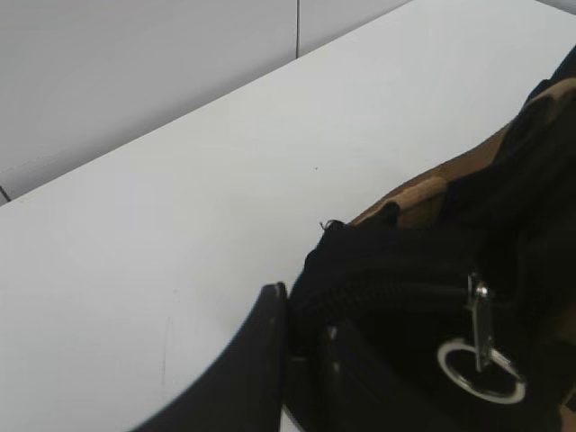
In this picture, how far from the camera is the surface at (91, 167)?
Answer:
45.4 cm from the camera.
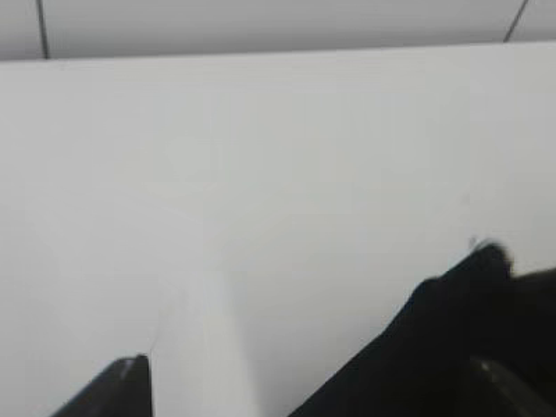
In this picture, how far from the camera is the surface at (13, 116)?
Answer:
39.4 cm from the camera.
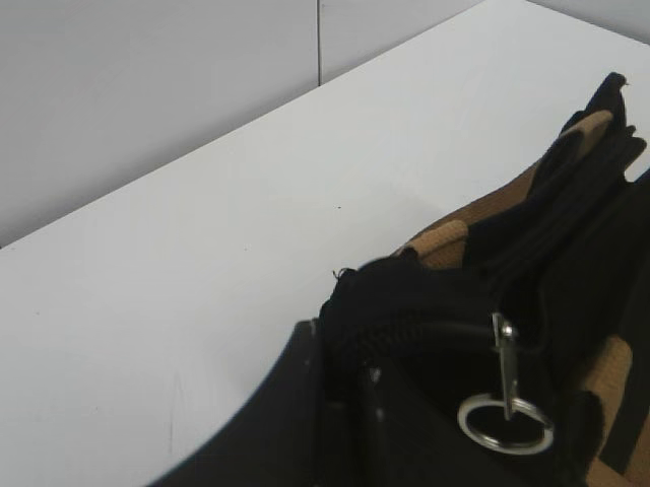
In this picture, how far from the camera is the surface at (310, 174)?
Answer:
51.7 cm from the camera.
